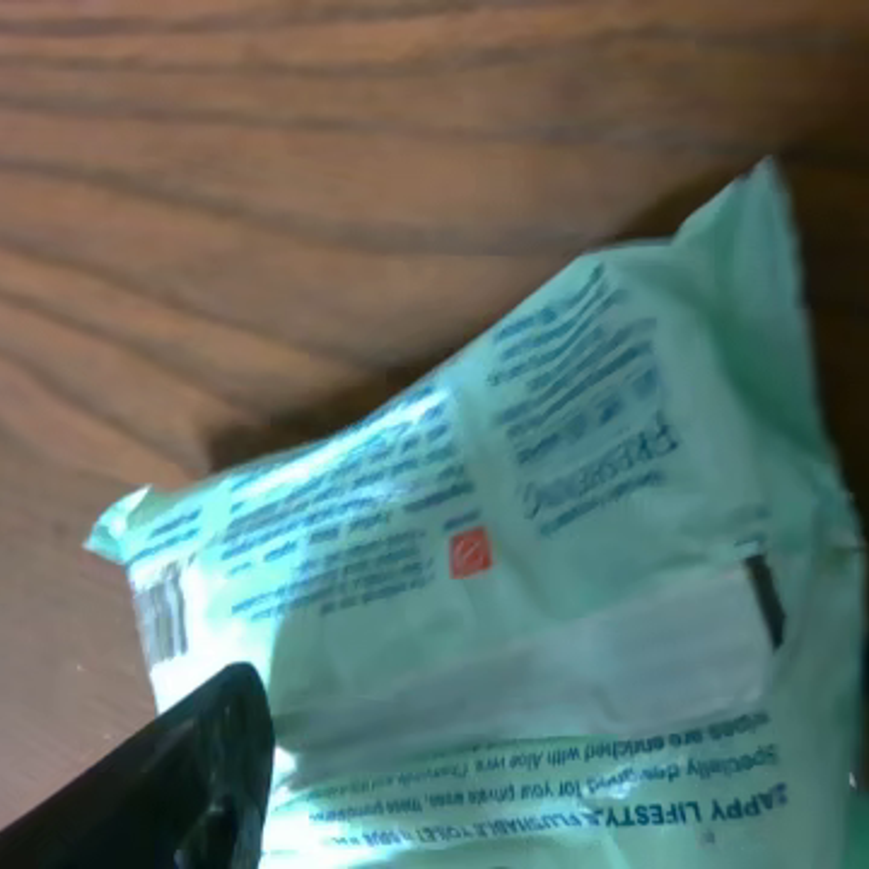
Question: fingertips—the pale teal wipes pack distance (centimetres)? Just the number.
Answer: 2.3

